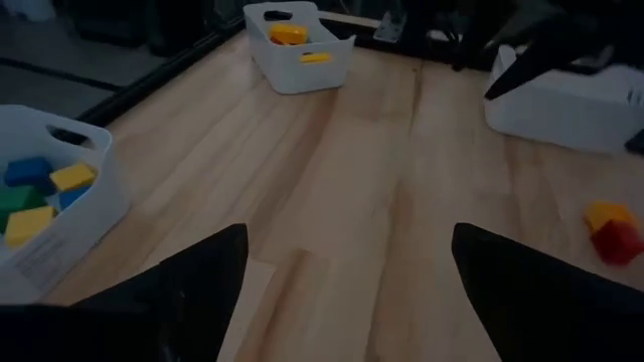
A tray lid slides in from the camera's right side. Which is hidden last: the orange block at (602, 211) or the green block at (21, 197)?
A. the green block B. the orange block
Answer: A. the green block
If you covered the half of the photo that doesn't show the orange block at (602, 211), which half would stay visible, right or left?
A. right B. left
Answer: A. right
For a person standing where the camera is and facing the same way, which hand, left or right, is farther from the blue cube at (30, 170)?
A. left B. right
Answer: B. right
